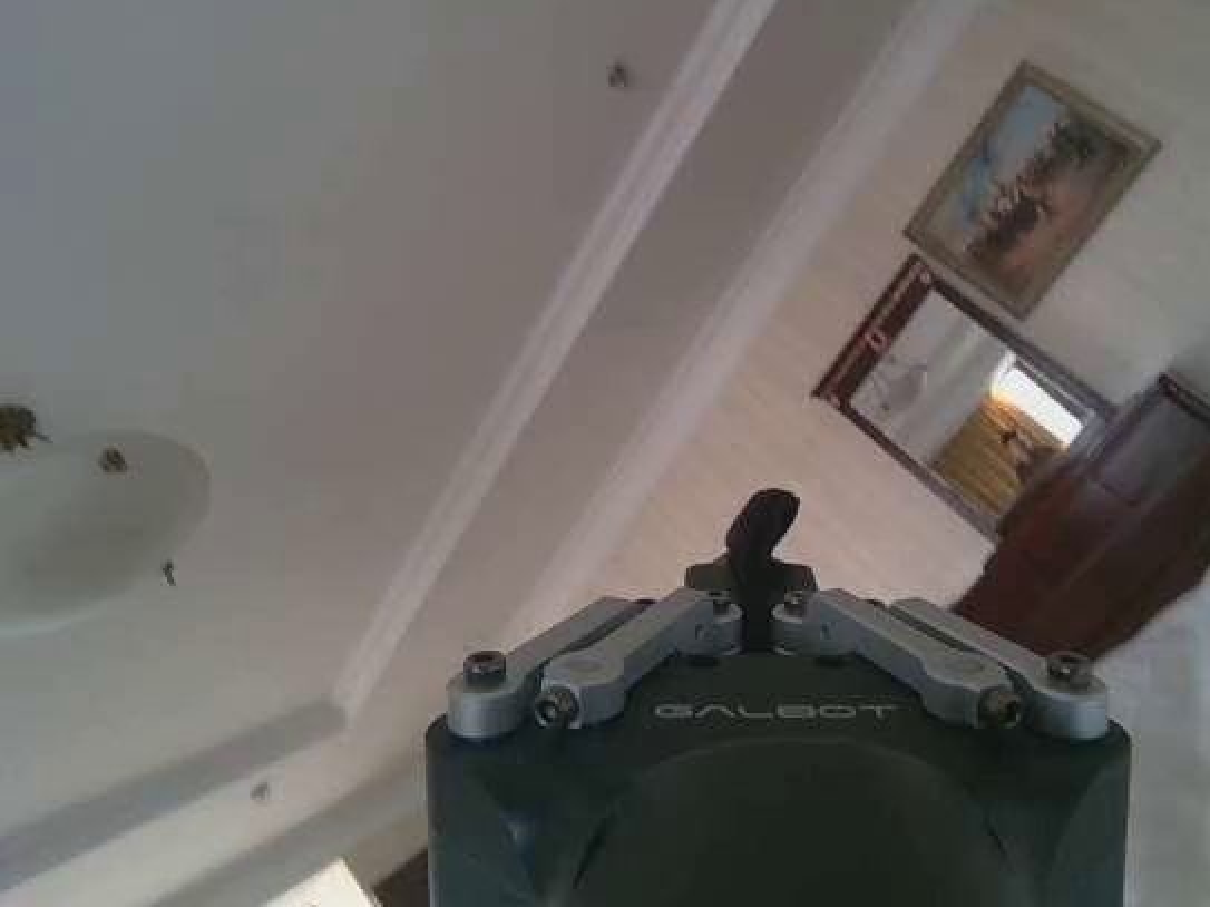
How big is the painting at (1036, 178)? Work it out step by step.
Physical size ≈ 78.4 cm
Opposite edges: (966, 276), (1091, 103)
Size in pixels = √((1091 - 966)² + (276 - 103)²) = 213 px
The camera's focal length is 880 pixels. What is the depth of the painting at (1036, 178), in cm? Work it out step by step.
Distance from the camera = focal length × physical size / size in pixels = 880 × 78.4 / 213 = 323.9 cm
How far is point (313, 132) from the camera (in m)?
2.063
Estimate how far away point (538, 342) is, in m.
3.322
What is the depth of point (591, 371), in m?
3.542
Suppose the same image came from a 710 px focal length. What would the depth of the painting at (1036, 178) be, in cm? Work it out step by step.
Distance from the camera = focal length × physical size / size in pixels = 710 × 78.4 / 213 = 261.3 cm
